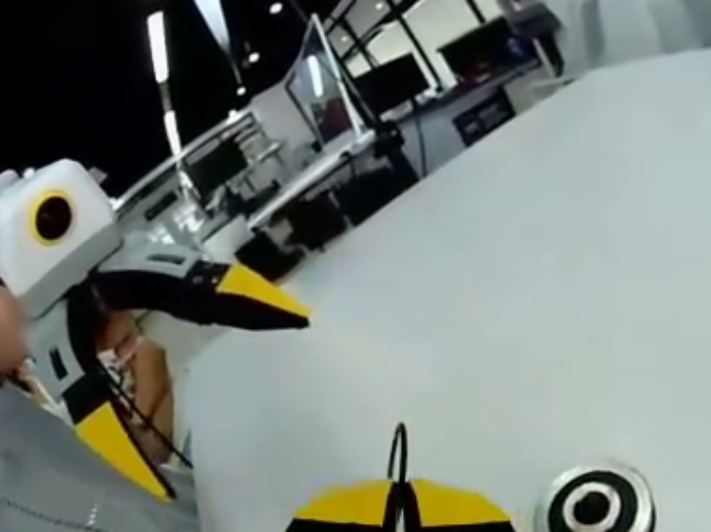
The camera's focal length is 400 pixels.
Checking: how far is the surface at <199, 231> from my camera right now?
13.6ft.
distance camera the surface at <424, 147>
6.8ft.
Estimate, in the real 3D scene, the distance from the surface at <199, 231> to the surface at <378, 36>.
9.6ft.
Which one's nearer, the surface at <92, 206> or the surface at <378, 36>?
The surface at <92, 206>.
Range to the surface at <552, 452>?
0.5ft.
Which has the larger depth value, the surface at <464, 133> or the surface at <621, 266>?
The surface at <464, 133>.
